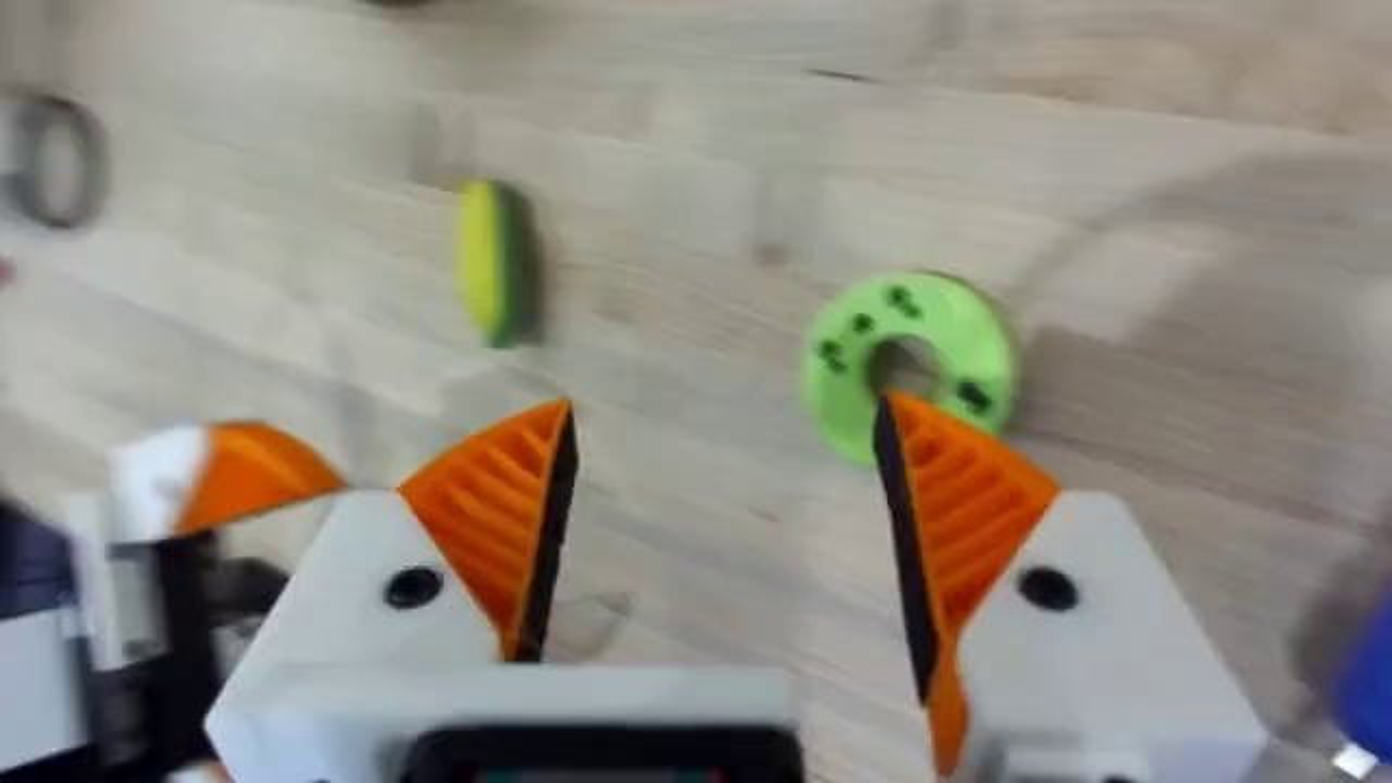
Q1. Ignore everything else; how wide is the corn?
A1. approximately 4.1 cm

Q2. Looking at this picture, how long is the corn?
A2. approximately 8.8 cm

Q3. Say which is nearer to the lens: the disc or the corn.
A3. the disc

